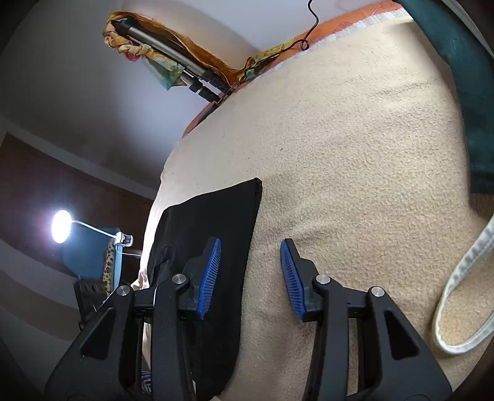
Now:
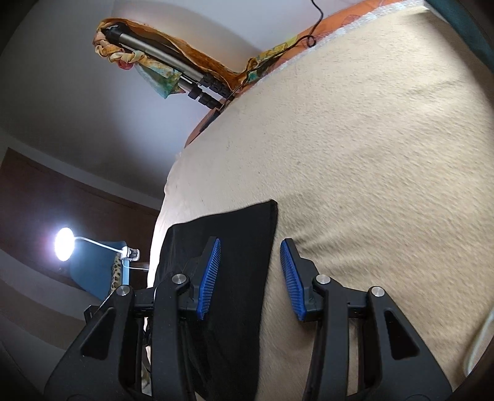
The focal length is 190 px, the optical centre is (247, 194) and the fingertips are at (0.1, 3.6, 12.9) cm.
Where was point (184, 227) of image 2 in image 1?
[179, 208]
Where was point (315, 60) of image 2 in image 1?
[305, 63]
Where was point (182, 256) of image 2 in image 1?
[178, 240]
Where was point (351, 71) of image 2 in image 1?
[333, 74]
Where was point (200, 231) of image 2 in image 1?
[193, 213]
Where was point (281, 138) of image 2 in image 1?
[269, 129]
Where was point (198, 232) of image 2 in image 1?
[192, 213]
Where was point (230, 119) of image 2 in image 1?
[226, 111]
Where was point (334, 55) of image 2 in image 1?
[321, 59]
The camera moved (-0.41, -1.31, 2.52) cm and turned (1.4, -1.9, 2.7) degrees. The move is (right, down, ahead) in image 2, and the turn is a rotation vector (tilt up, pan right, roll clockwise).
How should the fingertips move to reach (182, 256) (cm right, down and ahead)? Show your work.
Match in image 1: (178, 240)
Lens distortion: small
With the camera's turn undone = (178, 240) rotated by (-1.4, 1.9, -2.7) degrees = (187, 247)
Disparity in y = 247 - 256 = -9 px, too small to triangulate
Depth ~ 21.7 cm
Right of the camera ~ -8.0 cm
Down from the camera ~ 7.6 cm
Offset = (right, down, depth) - fingertips = (-8.0, 7.6, 21.7) - (0.1, 3.6, 12.9) = (-8.1, 4.0, 8.8) cm
Would closing now pinch that exact spot? no
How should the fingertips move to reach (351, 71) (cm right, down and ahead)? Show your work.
Match in image 1: (333, 74)
Lens distortion: too large to triangulate
Depth ~ 11.2 cm
Right of the camera ~ 8.4 cm
Down from the camera ~ -10.0 cm
Offset = (right, down, depth) - fingertips = (8.4, -10.0, 11.2) - (0.1, 3.6, 12.9) = (8.3, -13.6, -1.7) cm
Would closing now pinch that exact spot? no
